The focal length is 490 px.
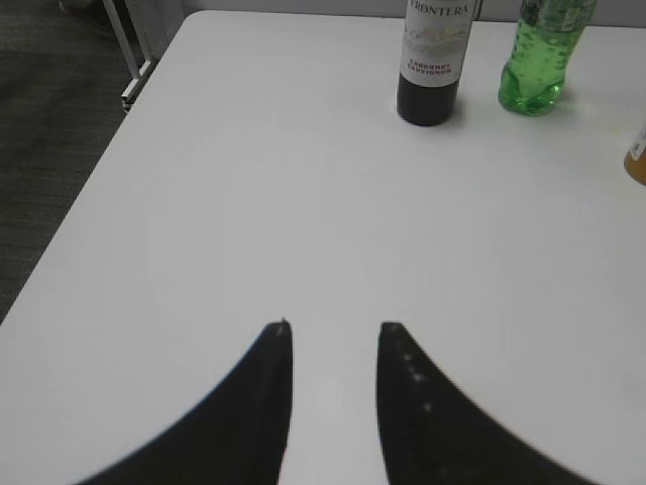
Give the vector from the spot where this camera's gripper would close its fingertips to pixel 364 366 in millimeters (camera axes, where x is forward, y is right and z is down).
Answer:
(237, 26, 67)

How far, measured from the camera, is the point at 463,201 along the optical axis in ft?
1.49

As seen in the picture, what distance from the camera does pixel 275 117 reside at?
54.9cm

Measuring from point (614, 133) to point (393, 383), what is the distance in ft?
1.66

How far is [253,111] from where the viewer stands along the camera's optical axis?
21.96 inches

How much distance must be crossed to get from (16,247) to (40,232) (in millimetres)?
70

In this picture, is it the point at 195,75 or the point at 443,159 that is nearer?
the point at 443,159

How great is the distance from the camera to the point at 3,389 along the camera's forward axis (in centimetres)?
35.9

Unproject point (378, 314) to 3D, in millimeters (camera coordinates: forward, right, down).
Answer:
(383, 41, 67)

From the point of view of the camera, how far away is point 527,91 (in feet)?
1.67

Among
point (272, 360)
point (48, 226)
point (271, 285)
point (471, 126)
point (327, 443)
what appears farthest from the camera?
point (48, 226)

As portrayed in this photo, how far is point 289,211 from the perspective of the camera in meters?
0.46

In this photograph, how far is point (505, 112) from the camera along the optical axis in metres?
0.53

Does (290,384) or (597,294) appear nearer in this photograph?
(290,384)

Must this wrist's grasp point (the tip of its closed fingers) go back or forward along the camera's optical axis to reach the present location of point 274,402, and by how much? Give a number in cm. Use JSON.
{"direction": "back", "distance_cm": 2.8}

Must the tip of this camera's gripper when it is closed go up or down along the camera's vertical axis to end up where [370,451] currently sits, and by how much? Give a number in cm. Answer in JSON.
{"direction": "down", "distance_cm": 11.1}

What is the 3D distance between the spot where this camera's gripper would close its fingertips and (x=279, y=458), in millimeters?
27

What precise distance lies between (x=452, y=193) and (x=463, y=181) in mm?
20

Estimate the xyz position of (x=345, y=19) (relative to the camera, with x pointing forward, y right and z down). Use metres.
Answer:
(0.676, 0.027, -0.283)

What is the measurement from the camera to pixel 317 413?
0.34 m

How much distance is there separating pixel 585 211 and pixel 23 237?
1.46 meters

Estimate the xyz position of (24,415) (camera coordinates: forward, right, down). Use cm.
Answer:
(34.5, -20.8, 13.0)

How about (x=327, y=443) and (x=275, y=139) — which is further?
(x=275, y=139)

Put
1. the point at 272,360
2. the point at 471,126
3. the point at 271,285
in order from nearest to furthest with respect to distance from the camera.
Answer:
the point at 272,360, the point at 271,285, the point at 471,126

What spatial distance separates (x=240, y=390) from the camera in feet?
0.28

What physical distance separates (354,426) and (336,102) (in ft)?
1.17

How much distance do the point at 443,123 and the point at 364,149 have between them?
0.09 meters
